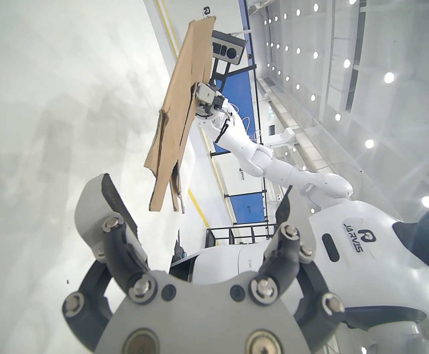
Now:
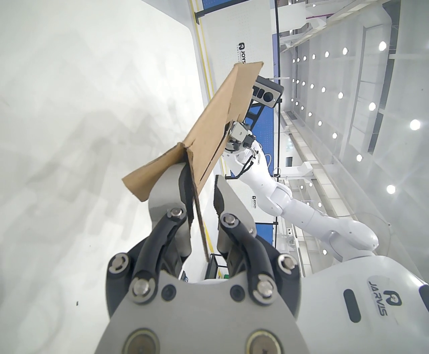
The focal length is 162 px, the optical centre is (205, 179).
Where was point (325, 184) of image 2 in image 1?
[307, 148]
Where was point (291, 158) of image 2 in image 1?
[273, 126]
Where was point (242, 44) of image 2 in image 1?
[207, 8]
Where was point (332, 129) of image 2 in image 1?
[310, 91]
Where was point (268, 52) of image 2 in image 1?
[236, 14]
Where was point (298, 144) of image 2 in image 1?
[278, 111]
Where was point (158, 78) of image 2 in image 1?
[113, 52]
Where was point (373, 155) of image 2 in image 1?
[351, 113]
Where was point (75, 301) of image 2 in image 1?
[65, 280]
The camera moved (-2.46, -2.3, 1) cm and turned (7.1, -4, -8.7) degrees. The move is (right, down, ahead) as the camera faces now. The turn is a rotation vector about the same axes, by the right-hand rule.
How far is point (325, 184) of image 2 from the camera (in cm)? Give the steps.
Match in image 1: (307, 148)
Lens distortion: small
Without the rotation = (307, 148) rotated by (-7.1, 4, 8.7) degrees = (325, 185)
Parallax in y = 185 - 184 = 1 px, too small to triangulate
Depth by eye ~ 487.1 cm
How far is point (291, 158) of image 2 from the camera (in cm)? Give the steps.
Match in image 1: (273, 126)
Lens distortion: small
Without the rotation = (273, 126) rotated by (-7.1, 4, 8.7) degrees = (290, 158)
Parallax in x = 290 - 291 = -1 px, too small to triangulate
Depth by eye ~ 586.2 cm
